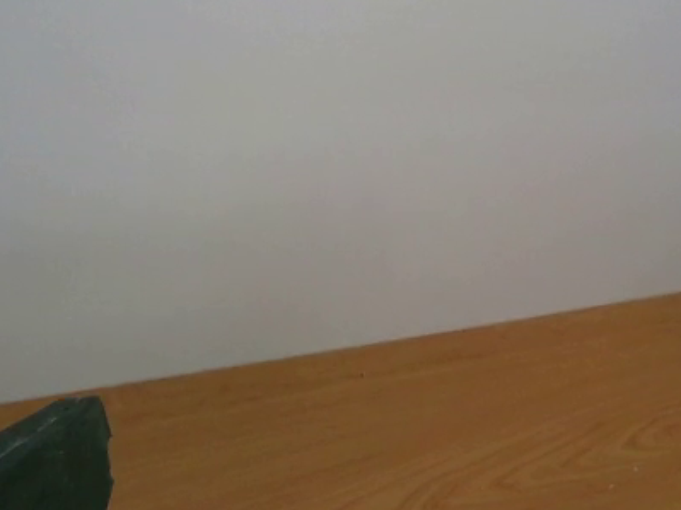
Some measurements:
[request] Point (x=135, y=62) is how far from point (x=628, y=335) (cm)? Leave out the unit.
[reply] 60.1
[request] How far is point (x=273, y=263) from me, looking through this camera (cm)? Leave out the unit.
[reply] 62.3
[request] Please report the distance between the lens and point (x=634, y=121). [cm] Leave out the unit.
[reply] 64.4
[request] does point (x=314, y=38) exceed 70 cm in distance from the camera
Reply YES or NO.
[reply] NO
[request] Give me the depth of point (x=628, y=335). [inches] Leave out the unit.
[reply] 29.8
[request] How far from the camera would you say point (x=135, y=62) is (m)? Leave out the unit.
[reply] 0.485
